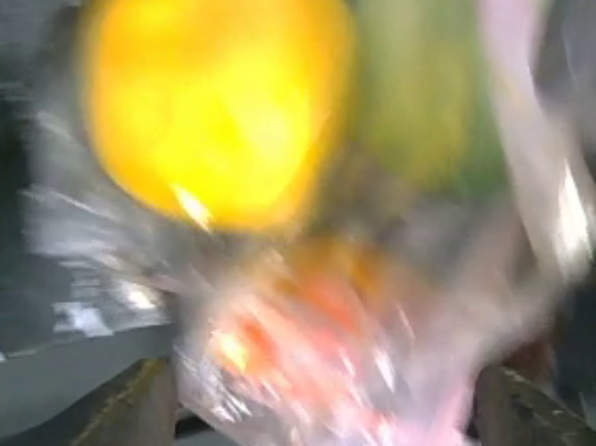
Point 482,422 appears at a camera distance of 153 mm.
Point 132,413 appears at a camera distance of 123 mm.
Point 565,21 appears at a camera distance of 116 mm.
